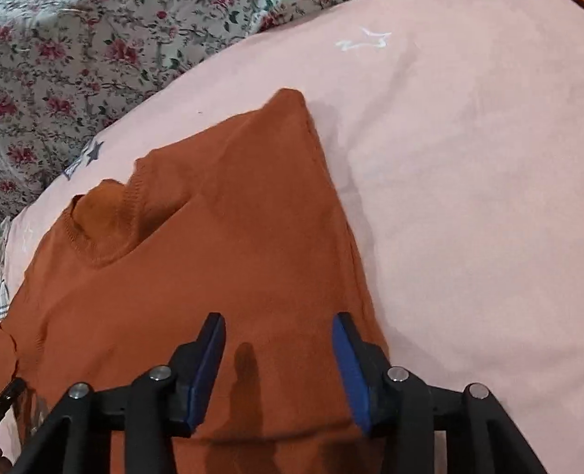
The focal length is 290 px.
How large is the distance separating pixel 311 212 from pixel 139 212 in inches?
6.36

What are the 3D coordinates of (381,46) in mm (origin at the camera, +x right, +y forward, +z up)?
(82, 205, 171)

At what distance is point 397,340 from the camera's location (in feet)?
0.386

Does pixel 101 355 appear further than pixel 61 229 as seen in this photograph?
No

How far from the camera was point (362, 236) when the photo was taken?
5.96 inches

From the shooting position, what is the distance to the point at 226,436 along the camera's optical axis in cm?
12.2

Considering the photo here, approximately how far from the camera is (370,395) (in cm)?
7.1

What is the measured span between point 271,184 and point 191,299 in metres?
0.089

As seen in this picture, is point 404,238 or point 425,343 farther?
point 404,238

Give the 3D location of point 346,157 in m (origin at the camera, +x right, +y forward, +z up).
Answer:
(0.035, 0.176, 0.051)

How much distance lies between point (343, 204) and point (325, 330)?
0.238ft

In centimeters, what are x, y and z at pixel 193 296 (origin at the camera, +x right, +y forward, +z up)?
(-6.3, 17.3, -3.8)

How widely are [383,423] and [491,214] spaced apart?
114 millimetres

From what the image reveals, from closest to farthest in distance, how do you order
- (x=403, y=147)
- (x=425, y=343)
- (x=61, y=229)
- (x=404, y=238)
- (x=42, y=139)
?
1. (x=425, y=343)
2. (x=404, y=238)
3. (x=403, y=147)
4. (x=61, y=229)
5. (x=42, y=139)

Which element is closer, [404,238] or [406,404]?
[406,404]

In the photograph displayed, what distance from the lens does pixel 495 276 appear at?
107mm

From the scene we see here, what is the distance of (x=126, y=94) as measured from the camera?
333 mm

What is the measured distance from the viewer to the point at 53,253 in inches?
10.93

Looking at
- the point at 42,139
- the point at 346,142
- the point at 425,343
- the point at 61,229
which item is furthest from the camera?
the point at 42,139

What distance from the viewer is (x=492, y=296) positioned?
0.105 meters

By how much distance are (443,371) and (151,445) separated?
11.1cm

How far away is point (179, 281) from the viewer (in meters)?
0.184

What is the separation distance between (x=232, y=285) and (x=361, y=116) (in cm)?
14.2
